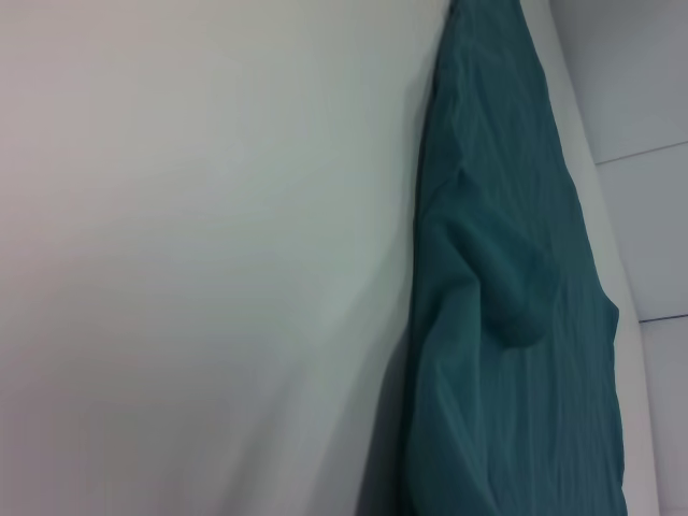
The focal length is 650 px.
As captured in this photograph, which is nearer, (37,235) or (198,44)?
(37,235)

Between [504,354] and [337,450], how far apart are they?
7.64 inches

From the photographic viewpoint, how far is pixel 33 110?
0.123 meters

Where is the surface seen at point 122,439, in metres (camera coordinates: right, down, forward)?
(-0.041, 0.034, 0.127)

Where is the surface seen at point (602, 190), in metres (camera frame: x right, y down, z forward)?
(0.437, -0.117, 1.086)

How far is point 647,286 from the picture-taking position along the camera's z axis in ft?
3.923

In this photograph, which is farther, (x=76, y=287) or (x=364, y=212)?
(x=364, y=212)

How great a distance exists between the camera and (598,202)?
3.311ft

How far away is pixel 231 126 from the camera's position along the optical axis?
17.9 cm

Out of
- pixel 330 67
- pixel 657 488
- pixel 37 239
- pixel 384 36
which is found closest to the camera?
pixel 37 239

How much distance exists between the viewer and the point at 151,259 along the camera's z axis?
14.2cm

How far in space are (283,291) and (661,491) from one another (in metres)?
1.036

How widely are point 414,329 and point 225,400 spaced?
12.5 centimetres

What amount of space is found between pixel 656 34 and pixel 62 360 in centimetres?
99.0

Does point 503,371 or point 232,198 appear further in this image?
point 503,371

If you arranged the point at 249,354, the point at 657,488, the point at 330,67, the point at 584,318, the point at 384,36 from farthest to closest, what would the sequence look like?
1. the point at 657,488
2. the point at 584,318
3. the point at 384,36
4. the point at 330,67
5. the point at 249,354

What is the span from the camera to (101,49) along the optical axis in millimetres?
141

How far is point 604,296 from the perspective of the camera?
814mm

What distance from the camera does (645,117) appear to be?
0.988 m

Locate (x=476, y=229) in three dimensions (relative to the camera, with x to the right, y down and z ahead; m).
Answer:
(0.064, -0.015, 0.299)

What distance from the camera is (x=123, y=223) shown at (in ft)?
0.450

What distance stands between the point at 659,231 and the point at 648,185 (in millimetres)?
98

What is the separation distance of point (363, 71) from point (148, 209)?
0.154 meters
